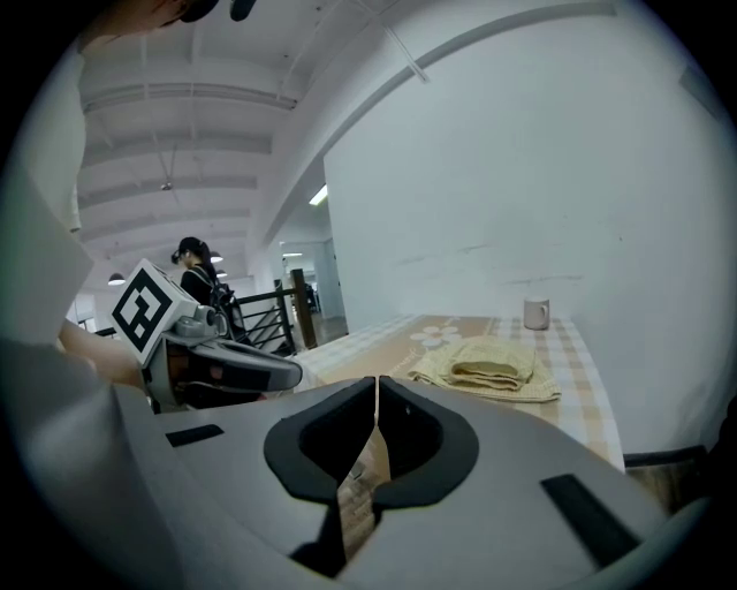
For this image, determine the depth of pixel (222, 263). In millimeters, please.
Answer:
Looks like 4186mm.
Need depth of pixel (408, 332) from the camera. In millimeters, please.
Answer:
I'd say 659mm.
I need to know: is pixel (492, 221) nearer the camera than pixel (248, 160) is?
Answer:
Yep.
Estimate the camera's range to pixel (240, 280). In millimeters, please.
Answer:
Looks like 4522mm.
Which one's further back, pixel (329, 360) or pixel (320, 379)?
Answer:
The farther one is pixel (329, 360).
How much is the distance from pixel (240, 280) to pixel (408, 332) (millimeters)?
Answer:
Straight line: 5796mm.
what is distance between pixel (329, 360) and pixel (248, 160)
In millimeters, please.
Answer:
~4184mm
